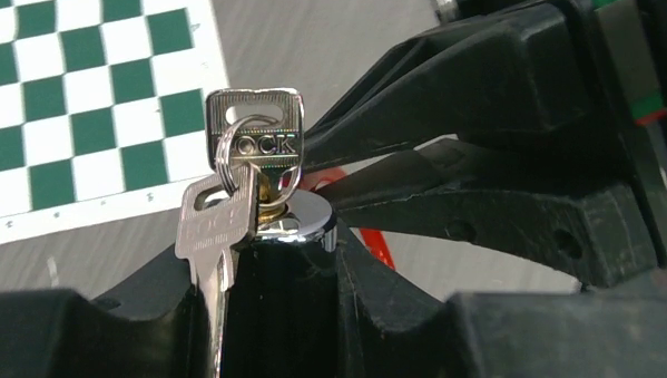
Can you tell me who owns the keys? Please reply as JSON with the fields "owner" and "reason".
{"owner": null, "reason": "The photo doesn't show who the keys belong to."}
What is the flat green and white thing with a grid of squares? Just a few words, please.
A checkered board
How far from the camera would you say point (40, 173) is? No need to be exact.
About 14in.
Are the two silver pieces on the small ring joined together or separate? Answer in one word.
Joined
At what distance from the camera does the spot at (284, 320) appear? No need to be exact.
The depth is 4in.
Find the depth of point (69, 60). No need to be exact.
I'd say 15in.
